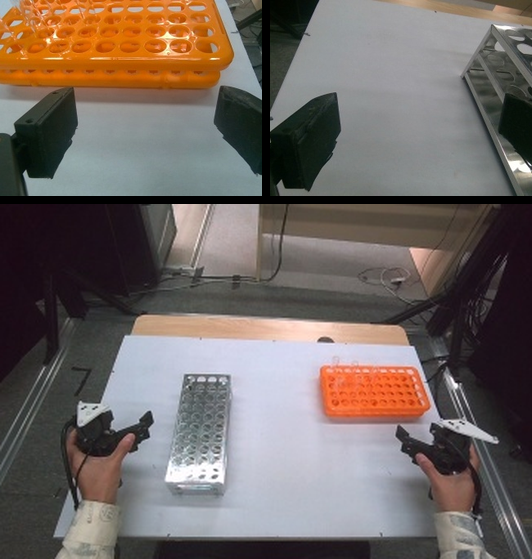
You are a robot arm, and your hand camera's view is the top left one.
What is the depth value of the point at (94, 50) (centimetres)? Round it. 16 cm.
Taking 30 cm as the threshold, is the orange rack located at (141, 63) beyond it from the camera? No.
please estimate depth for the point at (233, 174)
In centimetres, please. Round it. 14 cm.
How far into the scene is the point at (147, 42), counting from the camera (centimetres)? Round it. 16 cm.
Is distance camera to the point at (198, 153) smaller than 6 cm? No.
